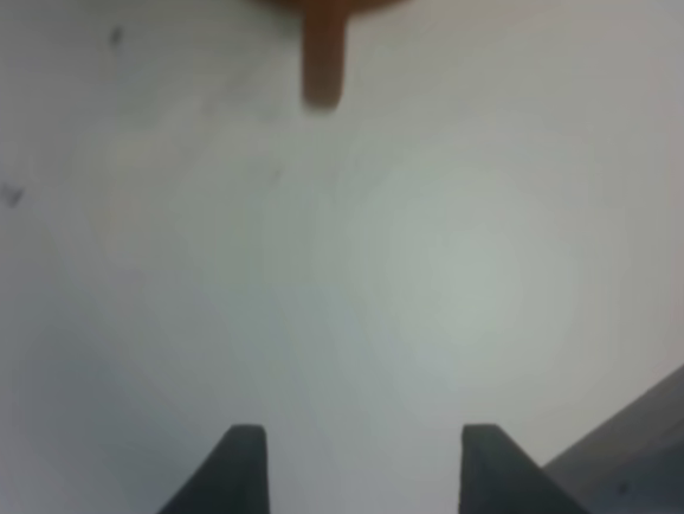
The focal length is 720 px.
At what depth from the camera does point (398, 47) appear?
234 mm

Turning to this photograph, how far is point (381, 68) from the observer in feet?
0.78

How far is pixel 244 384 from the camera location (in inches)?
10.93

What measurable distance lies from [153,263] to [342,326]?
0.241 feet

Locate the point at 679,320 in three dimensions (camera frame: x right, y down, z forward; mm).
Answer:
(129, 24, 278)

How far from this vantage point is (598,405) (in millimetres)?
290

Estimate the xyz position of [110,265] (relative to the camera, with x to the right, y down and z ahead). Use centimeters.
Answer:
(-8.1, 0.3, 25.4)

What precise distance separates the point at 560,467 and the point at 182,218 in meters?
0.18

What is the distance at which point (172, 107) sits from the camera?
9.25 inches

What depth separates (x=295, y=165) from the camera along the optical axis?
247mm

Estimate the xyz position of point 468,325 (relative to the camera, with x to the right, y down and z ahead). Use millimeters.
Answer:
(48, 26, 274)

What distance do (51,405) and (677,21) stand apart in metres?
0.26

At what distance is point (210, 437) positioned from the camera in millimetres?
284

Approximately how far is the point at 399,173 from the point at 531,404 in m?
0.11

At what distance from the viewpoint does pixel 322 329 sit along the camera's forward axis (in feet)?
0.90

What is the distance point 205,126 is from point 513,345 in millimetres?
141

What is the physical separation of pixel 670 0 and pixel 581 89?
3.8cm

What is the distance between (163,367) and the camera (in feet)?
0.89
